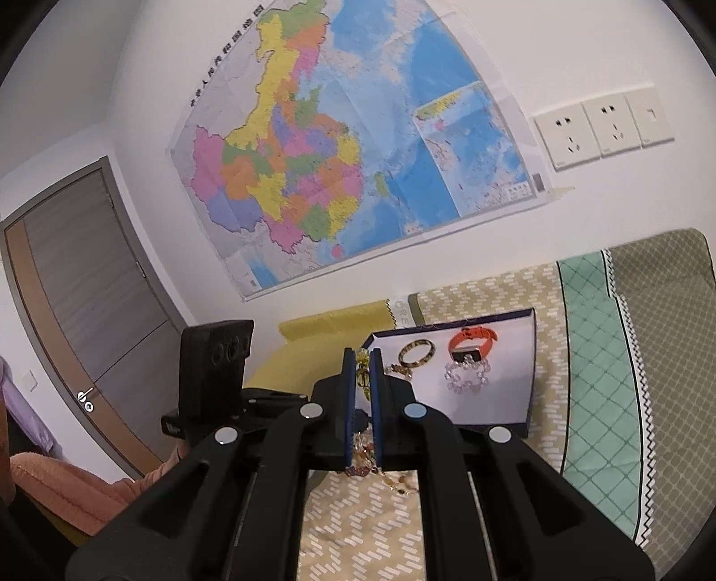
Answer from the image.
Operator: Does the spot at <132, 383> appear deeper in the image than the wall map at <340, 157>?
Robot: yes
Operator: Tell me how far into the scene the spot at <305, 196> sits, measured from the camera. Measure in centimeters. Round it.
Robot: 56 centimeters
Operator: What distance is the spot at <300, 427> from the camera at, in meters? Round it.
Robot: 0.07 meters
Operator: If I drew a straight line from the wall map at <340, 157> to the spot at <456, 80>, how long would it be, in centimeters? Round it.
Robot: 25 centimeters
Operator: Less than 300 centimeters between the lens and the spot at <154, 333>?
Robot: yes
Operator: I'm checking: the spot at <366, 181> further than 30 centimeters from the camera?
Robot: yes
